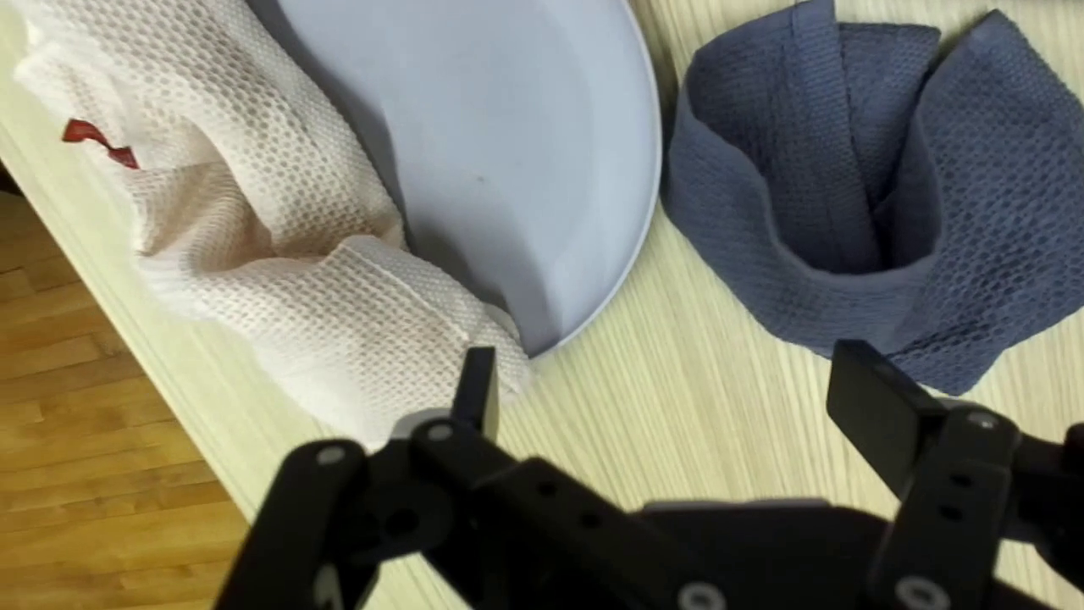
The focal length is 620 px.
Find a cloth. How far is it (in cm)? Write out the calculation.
Position in the image: (223, 130)
Edges: (150, 286), (348, 129)
Apparent size = √((348 - 150)² + (286 - 129)²) = 253 px
True size ≈ 11.9 cm
Distance from the camera = focal length · true size / apparent size = 620 · 11.9 / 253 = 29.2 cm
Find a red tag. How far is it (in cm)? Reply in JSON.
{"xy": [80, 132], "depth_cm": 28.8}
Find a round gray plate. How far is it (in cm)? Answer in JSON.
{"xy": [491, 91], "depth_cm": 30.4}
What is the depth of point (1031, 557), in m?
0.36
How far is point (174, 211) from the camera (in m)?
0.31
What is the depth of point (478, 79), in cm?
30.3
